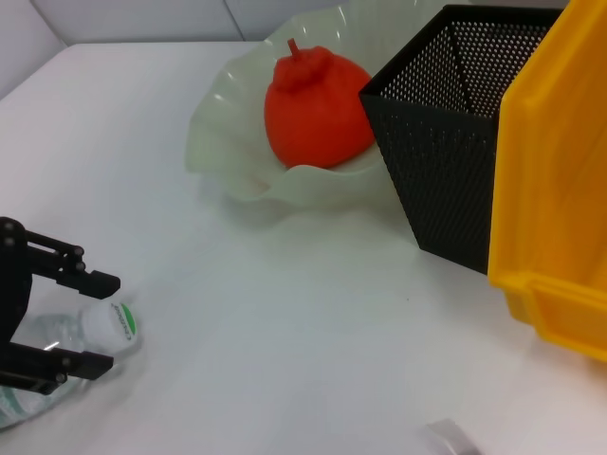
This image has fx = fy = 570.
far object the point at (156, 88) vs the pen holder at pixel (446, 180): point at (156, 88)
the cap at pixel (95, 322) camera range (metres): 0.33
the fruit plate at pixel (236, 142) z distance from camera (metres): 0.44
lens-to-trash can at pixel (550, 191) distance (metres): 0.22
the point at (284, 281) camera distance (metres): 0.35
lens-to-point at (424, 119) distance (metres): 0.24
